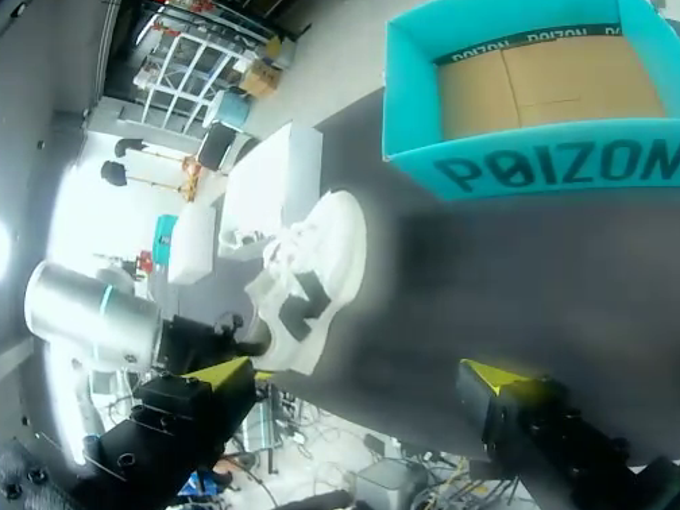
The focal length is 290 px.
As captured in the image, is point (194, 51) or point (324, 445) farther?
point (194, 51)

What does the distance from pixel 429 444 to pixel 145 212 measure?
4780 millimetres

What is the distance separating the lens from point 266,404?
191.1cm

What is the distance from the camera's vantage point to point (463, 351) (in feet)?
1.197

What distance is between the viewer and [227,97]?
3.199 metres

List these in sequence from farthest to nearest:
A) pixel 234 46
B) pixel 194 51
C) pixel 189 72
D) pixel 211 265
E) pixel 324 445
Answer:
pixel 194 51
pixel 189 72
pixel 234 46
pixel 324 445
pixel 211 265

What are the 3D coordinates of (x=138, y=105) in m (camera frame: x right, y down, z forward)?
(-3.640, -2.634, 3.609)

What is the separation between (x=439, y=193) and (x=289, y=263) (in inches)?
9.20

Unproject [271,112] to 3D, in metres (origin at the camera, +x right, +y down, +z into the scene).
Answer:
(-0.771, -1.564, 2.810)

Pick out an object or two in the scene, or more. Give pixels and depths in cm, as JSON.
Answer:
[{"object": "shoe", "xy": [317, 265], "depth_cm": 36.2}, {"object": "teal shoebox", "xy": [564, 163], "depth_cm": 22.2}]

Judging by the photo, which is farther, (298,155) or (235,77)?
(235,77)

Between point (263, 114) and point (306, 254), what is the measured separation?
3202 mm

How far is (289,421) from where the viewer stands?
1.855m

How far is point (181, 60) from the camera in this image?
3020mm

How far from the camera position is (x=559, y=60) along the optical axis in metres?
0.267

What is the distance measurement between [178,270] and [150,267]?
9.644 ft

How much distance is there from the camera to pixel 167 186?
4.049 m

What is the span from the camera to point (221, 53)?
2.947 meters
